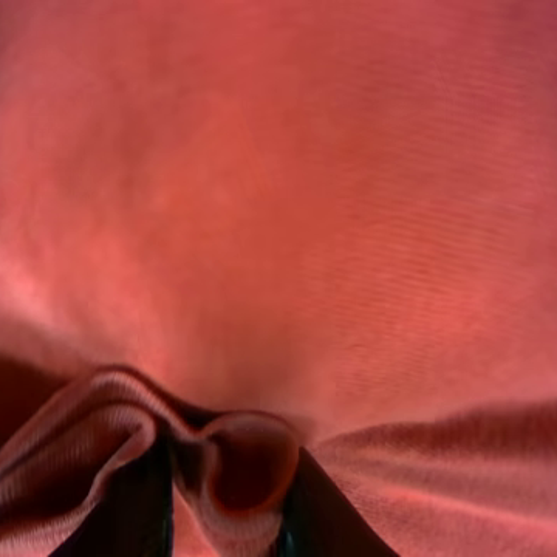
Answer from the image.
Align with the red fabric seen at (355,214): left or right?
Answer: Right.
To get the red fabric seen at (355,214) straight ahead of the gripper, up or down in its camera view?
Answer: Up.
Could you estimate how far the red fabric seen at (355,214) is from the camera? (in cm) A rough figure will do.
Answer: 8 centimetres.
